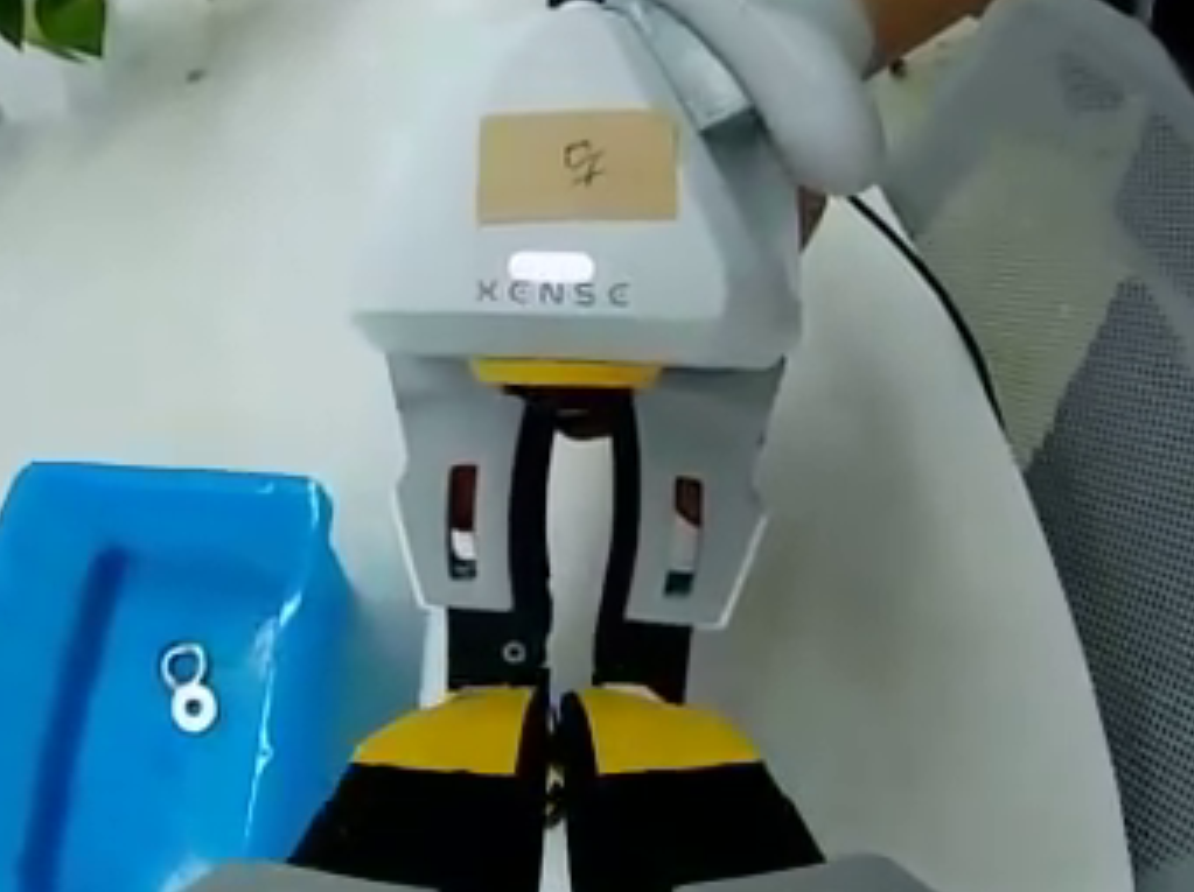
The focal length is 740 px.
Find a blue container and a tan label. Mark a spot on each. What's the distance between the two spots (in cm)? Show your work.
Blue container: at (64, 806), depth ≈ 17.3 cm
Tan label: at (593, 162), depth ≈ 9.3 cm
Offset in the image plane ≈ 24.3 cm
Depth offset = 17.3 − 9.3 = 8.0 cm
Total distance = √(offset in the image plane² + depth offset²) = √(24.3² + 8.0²) = 25.6 cm
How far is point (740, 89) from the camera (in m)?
0.095
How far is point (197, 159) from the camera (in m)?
0.438
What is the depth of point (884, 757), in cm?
19.1
